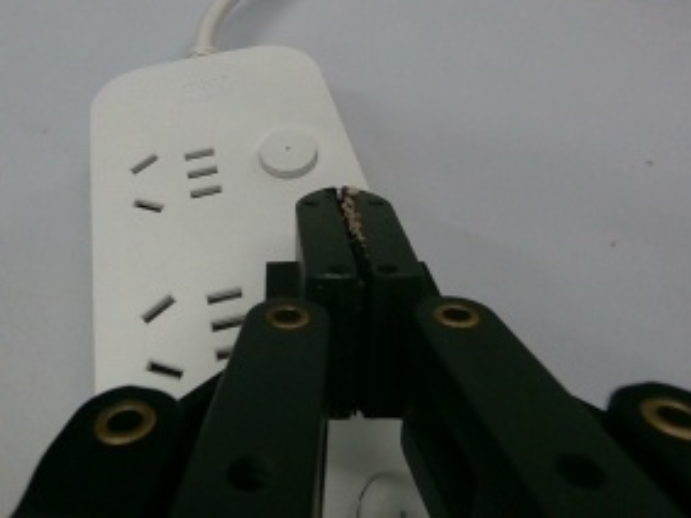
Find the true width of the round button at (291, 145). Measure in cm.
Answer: 1.4cm
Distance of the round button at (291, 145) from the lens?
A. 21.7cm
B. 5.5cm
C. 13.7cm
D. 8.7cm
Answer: C. 13.7cm
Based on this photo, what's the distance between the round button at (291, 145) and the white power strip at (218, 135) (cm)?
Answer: 2.0cm
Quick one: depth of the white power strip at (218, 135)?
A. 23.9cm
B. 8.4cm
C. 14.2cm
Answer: C. 14.2cm
